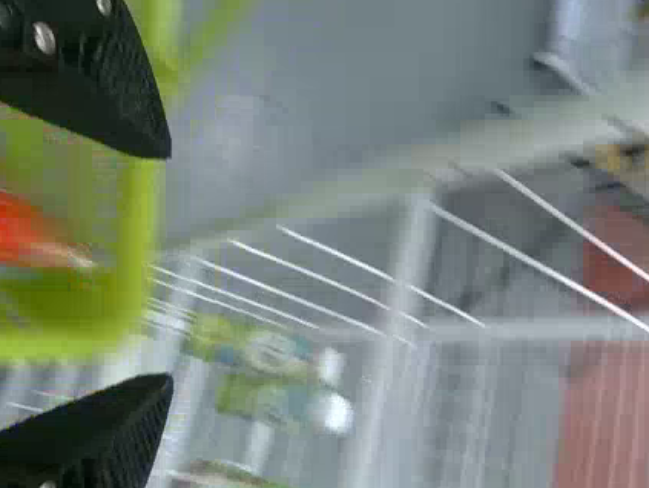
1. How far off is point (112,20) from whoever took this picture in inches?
5.3
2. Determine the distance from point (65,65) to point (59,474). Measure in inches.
3.2
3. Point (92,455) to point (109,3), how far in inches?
3.9
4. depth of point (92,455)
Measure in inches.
5.4
